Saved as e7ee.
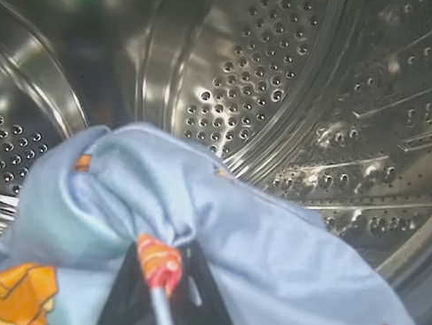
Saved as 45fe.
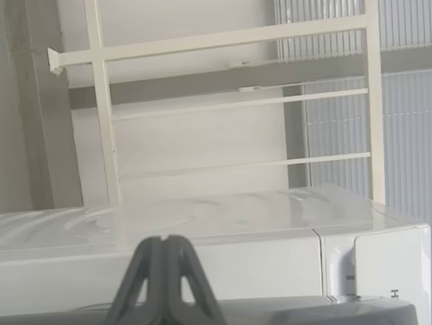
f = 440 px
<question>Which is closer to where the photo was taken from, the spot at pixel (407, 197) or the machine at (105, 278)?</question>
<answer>the machine at (105, 278)</answer>
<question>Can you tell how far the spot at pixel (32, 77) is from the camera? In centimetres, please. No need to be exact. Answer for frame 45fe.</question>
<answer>107 centimeters</answer>
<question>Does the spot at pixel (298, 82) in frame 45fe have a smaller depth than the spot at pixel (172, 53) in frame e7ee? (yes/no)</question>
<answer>no</answer>
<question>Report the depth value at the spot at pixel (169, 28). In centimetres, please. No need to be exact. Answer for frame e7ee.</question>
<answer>33 centimeters</answer>
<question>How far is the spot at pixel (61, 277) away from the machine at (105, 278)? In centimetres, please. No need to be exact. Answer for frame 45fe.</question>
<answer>5 centimeters</answer>
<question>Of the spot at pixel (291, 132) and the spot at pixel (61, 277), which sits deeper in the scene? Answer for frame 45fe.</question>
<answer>the spot at pixel (291, 132)</answer>
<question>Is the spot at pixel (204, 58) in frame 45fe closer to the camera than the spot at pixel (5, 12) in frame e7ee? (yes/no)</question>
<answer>no</answer>
